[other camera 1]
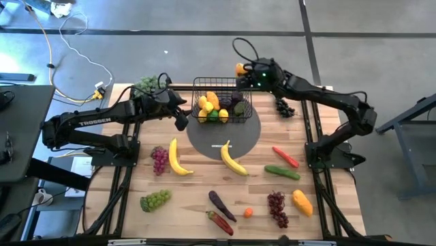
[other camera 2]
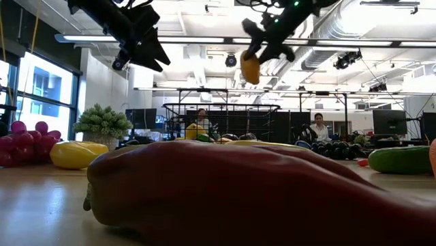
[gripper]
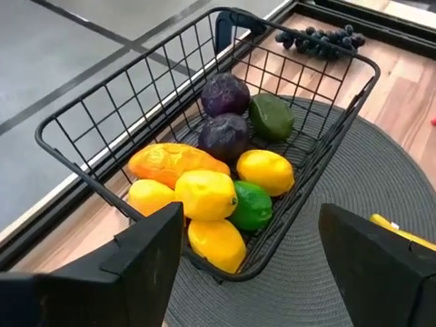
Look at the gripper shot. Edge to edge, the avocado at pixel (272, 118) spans 6.0 centimeters.
